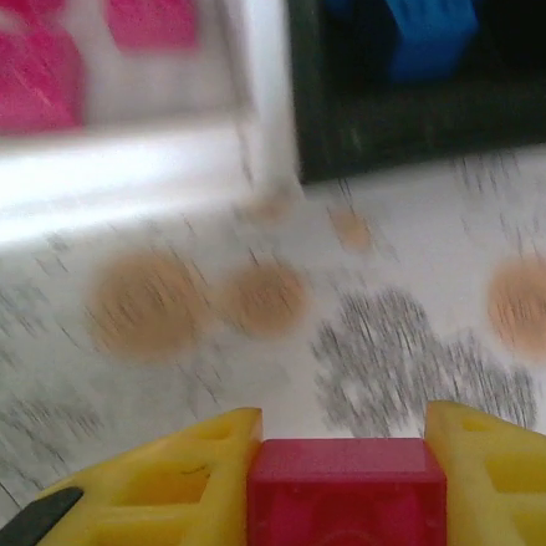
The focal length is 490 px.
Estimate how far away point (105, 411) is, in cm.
15.8
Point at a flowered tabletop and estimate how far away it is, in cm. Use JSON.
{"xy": [409, 290], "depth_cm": 18.6}
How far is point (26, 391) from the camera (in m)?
0.157
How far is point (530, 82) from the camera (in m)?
0.166
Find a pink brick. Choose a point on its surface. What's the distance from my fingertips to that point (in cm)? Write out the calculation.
Where the fingertips would meet: pixel (346, 430), depth ≈ 9.4 cm
Pink brick: pixel (346, 501), depth ≈ 6.8 cm
Forward = object depth − fingertip depth = 6.8 − 9.4 = -2.6 cm
Right of the fingertips ≈ -0.1 cm
Down from the fingertips ≈ 0.1 cm
Total distance = √(forward² + right² + down²) = √((-2.6)² + (-0.1)² + 0.1²) = 2.6 cm
